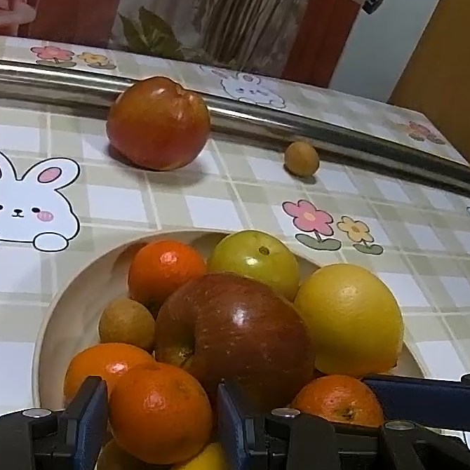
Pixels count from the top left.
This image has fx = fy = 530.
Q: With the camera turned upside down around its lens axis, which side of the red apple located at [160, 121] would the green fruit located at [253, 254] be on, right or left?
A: left
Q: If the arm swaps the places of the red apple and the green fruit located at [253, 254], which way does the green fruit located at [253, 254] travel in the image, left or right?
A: left
